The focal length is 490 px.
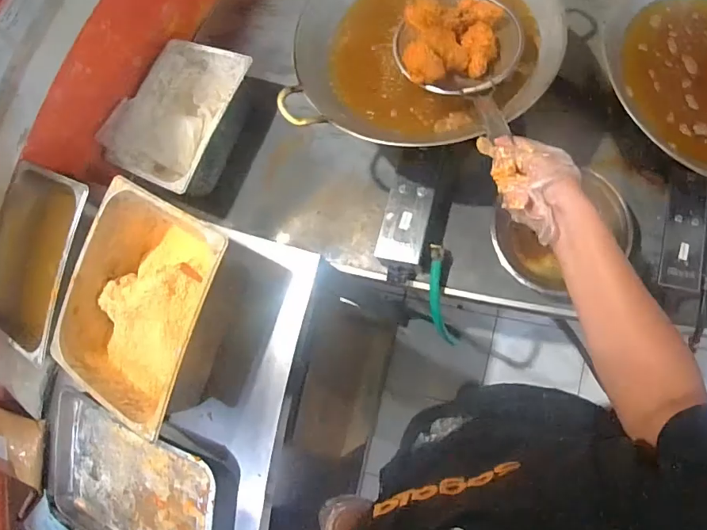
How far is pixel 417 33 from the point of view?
69.8 cm

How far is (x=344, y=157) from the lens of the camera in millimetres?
1020

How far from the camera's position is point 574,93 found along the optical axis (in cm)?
92.5

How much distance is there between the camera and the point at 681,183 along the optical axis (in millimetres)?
777

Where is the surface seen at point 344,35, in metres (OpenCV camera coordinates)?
(-0.032, -0.419, 0.841)

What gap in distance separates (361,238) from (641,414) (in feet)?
2.194

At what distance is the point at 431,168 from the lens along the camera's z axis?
91.9cm

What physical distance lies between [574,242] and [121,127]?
992mm

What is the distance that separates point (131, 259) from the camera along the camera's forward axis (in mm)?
811

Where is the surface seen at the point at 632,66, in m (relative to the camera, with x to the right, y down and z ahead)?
(0.468, -0.336, 0.685)

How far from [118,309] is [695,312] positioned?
101.2cm

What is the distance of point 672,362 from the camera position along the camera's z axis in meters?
0.383

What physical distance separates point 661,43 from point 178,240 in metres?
0.937

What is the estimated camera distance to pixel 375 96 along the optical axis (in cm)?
79.2

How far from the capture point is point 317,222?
1018 millimetres

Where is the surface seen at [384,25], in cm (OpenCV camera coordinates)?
(4.2, -43.9, 83.1)
